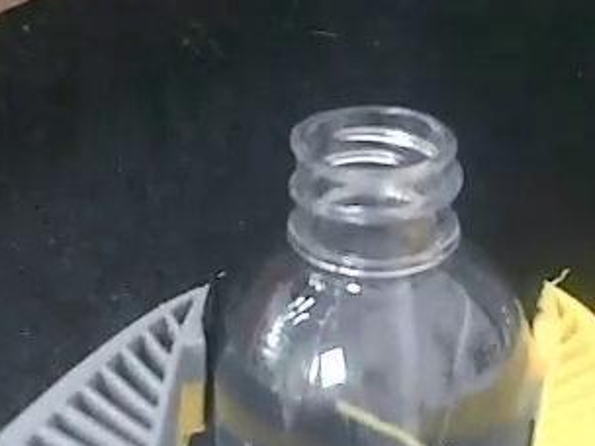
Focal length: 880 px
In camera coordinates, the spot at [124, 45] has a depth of 201 mm.
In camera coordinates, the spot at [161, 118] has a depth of 198 mm.
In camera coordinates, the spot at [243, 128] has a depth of 196 mm.
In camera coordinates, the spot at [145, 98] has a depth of 199 mm.
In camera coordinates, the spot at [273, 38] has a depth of 198 mm.
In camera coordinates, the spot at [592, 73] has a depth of 190 mm.
